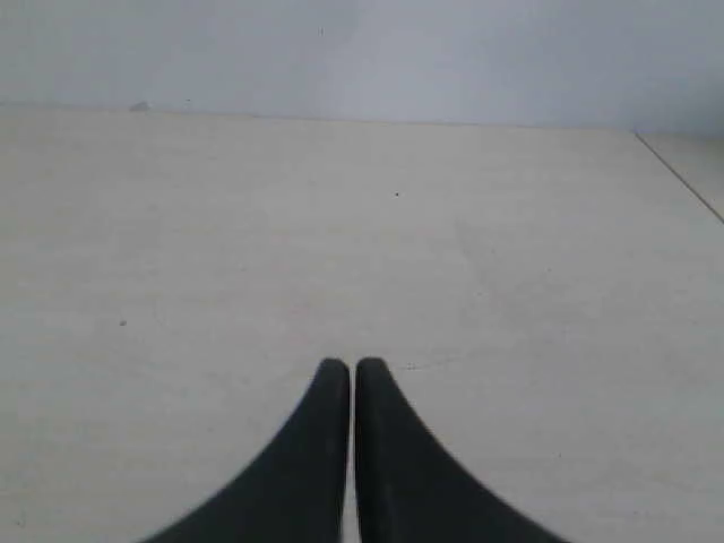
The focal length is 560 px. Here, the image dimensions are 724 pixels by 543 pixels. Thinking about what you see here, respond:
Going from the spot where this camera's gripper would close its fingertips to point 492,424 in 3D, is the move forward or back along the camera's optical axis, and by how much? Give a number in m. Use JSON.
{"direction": "forward", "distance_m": 0.195}

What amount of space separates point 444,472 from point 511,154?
572mm

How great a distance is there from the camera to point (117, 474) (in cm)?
27.6

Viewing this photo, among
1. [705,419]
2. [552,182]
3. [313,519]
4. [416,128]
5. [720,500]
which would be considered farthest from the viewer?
[416,128]

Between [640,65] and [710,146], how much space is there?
138 millimetres

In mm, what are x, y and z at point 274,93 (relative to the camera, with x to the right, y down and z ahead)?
(-97, -176, 632)

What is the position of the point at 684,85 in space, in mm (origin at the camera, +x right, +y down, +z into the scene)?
(372, -188, 646)

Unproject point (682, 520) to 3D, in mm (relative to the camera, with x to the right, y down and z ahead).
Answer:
(159, 134, 277)

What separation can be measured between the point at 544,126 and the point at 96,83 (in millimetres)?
515

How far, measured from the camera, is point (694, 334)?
39.0cm

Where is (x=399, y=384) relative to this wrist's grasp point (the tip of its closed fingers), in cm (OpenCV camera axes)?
(2.4, 4.9, 21.4)

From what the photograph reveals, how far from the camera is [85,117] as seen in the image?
0.618 m

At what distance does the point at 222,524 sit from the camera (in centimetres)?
6.1

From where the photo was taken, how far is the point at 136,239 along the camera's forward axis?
0.436 m

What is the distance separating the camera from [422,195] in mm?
525

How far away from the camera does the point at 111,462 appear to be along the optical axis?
28.1cm

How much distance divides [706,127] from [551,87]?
0.207 m

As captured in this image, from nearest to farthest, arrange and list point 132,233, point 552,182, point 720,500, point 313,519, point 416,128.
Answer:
point 313,519 < point 720,500 < point 132,233 < point 552,182 < point 416,128

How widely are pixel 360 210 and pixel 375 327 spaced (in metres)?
0.149

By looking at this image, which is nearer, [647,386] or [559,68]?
[647,386]

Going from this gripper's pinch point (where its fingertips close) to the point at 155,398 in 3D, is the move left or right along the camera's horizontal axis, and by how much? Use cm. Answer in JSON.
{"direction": "left", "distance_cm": 11.4}

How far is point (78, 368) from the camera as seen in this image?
0.329 meters

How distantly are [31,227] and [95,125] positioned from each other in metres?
0.202

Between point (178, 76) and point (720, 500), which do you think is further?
point (178, 76)

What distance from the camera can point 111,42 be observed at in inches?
23.32

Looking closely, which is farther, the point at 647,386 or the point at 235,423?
the point at 647,386

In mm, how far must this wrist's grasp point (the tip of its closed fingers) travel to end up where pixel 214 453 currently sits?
198
